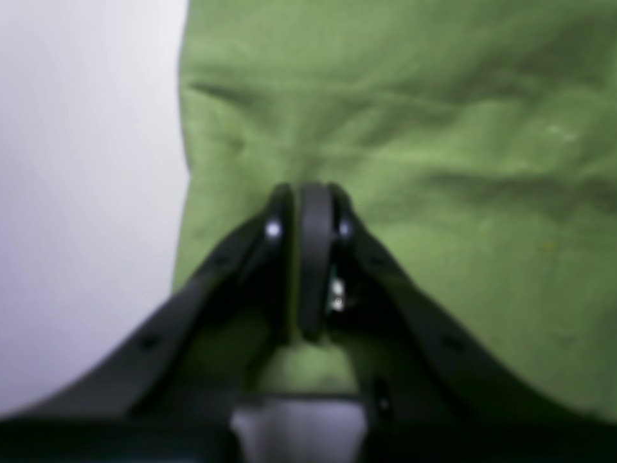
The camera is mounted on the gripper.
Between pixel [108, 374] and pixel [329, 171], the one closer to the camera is pixel [108, 374].
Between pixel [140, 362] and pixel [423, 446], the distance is 4.5cm.
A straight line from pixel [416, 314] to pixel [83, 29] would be 12.7cm long.
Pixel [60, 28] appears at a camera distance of 10.6cm.
